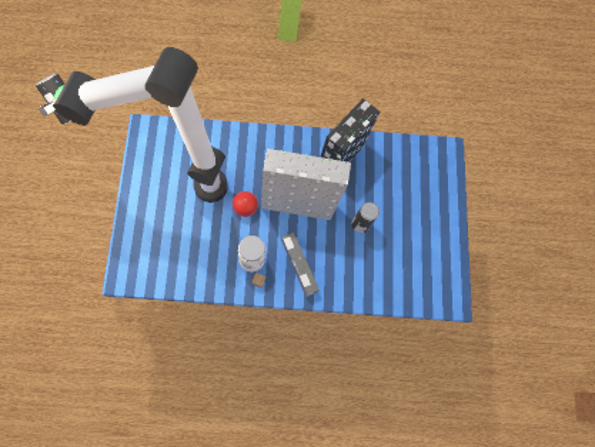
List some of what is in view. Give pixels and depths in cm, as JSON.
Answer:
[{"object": "jar", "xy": [251, 253], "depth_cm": 131.6}, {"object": "box", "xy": [303, 183], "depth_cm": 126.7}]

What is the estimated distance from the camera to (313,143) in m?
1.58

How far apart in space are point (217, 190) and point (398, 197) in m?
0.55

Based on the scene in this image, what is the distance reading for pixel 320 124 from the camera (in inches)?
98.61

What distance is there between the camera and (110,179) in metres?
2.33

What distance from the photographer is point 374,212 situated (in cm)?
138.4

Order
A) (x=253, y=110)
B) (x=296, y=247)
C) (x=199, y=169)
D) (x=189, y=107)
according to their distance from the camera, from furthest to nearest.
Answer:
1. (x=253, y=110)
2. (x=296, y=247)
3. (x=199, y=169)
4. (x=189, y=107)

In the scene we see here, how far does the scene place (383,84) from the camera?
8.535 ft

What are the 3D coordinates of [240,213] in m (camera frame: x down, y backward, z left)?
(-0.030, -1.441, 0.166)

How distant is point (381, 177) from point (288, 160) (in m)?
0.43

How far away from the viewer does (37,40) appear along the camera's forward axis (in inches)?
98.79

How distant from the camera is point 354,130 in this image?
136.1 cm

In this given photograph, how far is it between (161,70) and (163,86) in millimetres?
32

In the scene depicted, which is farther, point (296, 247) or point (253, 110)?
point (253, 110)

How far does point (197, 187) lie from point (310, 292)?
0.45 m

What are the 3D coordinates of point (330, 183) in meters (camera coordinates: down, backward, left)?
(-0.099, -1.242, -0.079)

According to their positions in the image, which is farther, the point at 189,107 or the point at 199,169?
the point at 199,169

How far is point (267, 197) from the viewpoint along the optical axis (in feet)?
4.61
